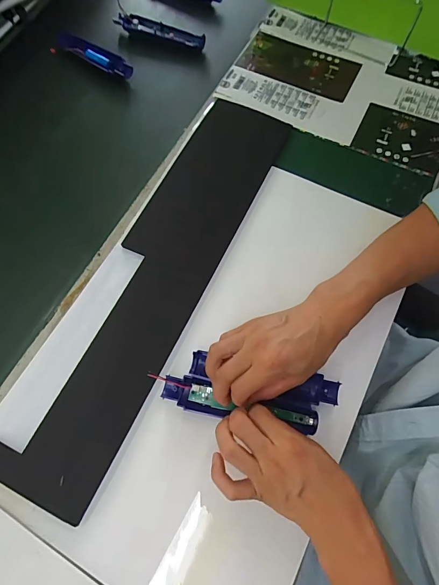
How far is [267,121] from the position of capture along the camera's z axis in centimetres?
55.1

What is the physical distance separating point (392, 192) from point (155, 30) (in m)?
0.515

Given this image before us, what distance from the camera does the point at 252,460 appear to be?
0.305 metres

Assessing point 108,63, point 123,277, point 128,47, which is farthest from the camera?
point 128,47

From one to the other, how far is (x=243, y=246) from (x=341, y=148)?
230mm

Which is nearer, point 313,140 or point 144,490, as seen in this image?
point 144,490

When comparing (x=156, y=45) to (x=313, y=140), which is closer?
(x=313, y=140)

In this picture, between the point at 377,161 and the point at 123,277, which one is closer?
the point at 123,277

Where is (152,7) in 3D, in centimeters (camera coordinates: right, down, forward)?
(-13.8, -58.9, 70.6)

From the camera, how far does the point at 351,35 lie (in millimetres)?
632

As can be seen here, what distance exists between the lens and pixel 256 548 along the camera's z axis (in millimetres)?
356

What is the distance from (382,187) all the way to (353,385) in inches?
11.64

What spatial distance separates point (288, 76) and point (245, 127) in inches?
6.25

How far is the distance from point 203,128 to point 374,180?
0.279 m

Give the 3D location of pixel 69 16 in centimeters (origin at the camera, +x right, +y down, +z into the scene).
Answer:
(-28.8, -52.8, 65.6)

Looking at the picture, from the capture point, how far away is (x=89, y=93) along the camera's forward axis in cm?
59.9

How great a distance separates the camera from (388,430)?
35.5cm

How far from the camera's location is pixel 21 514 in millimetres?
357

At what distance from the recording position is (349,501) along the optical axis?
29.3 centimetres

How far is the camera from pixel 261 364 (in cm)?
31.9

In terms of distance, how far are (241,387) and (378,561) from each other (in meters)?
0.175

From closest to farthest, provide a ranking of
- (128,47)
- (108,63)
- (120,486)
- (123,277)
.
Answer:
(120,486) < (123,277) < (108,63) < (128,47)

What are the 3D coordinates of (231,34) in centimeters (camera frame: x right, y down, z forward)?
(2.4, -51.4, 68.1)
